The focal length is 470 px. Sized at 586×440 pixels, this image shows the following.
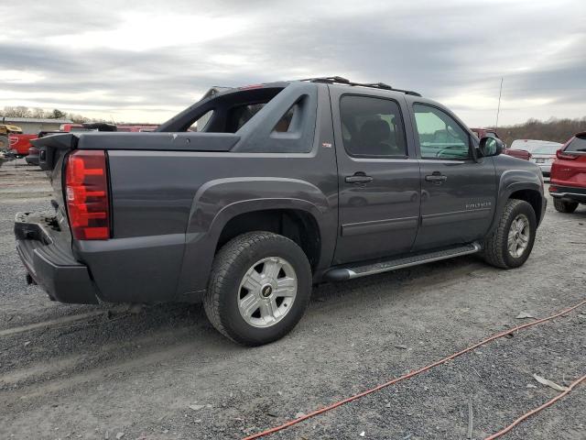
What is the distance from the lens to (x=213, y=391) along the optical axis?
274cm

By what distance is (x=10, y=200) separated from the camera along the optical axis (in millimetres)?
10281

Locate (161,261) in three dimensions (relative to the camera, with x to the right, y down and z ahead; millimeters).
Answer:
(-778, 247, 2783)

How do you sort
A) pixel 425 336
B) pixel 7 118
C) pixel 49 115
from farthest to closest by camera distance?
1. pixel 49 115
2. pixel 7 118
3. pixel 425 336

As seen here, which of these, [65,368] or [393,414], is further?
[65,368]

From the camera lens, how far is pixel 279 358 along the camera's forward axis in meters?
3.14

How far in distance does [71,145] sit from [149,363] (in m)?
1.47

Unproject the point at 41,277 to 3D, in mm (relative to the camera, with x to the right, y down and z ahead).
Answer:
(-1503, 342, 2811)

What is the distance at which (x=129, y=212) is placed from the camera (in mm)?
2658

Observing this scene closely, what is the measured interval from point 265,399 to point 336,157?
1.79m

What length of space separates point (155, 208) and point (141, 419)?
114 centimetres

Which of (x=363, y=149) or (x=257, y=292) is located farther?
(x=363, y=149)

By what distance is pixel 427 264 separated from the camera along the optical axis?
5.56m

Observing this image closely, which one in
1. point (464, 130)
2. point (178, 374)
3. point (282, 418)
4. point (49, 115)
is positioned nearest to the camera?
point (282, 418)

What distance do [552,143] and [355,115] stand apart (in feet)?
53.7

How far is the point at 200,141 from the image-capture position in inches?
115

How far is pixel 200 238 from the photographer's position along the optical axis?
2.90 metres

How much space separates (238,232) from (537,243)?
5.19 m

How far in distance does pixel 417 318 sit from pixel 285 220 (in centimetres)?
138

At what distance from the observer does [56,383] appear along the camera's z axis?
2.81 metres

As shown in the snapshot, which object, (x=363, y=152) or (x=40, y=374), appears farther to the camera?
(x=363, y=152)

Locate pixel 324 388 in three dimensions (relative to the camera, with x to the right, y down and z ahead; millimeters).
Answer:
(187, 993, 2779)

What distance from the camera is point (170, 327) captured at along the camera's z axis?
3.65 m
